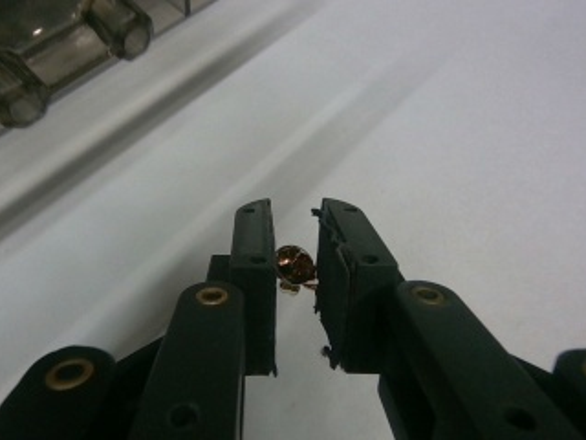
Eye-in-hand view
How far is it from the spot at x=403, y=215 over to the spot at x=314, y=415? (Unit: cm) around 8 centimeters
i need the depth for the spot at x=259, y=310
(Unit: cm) around 7 centimeters
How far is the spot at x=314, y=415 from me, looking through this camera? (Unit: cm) around 13 centimeters
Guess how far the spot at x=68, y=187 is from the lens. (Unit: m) around 0.15 meters
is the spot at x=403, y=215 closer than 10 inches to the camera yep
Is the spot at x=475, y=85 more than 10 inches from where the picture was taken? nope
